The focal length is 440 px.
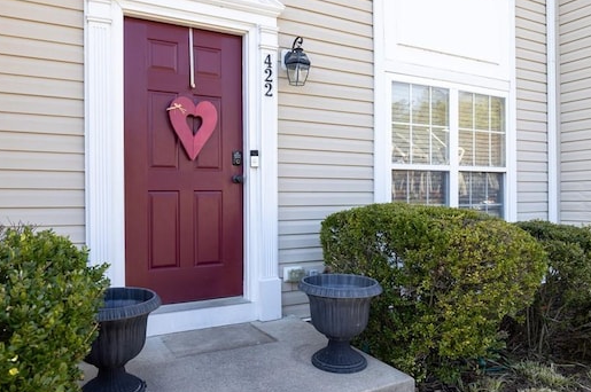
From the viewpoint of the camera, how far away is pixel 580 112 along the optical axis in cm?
510

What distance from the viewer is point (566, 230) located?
337 cm

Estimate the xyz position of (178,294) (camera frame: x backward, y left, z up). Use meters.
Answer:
(-3.06, 0.82, -0.69)

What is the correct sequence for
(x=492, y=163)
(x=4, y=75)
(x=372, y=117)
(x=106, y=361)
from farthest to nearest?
(x=492, y=163), (x=372, y=117), (x=4, y=75), (x=106, y=361)

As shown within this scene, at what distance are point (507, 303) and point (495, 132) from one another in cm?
274

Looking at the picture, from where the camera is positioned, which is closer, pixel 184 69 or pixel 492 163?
pixel 184 69

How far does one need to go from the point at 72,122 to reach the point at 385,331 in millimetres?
2313

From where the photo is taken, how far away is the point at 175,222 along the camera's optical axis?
3.03 m

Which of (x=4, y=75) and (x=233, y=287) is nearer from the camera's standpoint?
(x=4, y=75)

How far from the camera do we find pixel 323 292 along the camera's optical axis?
230 centimetres

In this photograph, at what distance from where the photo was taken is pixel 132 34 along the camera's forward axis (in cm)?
287

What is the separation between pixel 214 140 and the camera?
317cm

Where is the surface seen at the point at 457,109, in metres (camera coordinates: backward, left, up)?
(-4.46, -1.58, 0.85)

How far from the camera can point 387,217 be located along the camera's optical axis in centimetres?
274

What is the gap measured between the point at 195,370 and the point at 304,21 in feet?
8.84

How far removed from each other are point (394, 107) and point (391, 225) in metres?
1.73

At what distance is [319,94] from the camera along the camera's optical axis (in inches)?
142

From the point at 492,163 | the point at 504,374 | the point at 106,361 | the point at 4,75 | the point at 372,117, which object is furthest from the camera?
the point at 492,163

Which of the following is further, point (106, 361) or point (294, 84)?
point (294, 84)

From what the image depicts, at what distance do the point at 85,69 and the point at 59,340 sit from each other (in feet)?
6.56

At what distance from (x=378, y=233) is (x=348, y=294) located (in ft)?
2.03

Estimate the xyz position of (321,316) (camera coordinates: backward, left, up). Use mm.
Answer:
(-2354, -136, -637)

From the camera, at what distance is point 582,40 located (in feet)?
16.6
